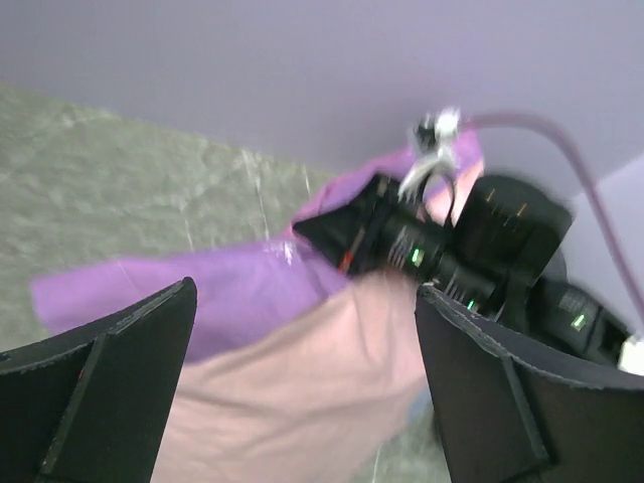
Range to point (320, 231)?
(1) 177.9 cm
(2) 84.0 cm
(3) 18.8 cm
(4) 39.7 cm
4
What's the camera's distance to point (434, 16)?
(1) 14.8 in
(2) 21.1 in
2
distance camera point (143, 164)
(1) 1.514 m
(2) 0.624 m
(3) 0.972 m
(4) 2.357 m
2
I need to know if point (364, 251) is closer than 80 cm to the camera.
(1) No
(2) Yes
2
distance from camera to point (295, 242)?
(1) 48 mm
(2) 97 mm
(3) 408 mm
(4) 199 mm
3
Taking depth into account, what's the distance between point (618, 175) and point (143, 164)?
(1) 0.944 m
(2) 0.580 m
1
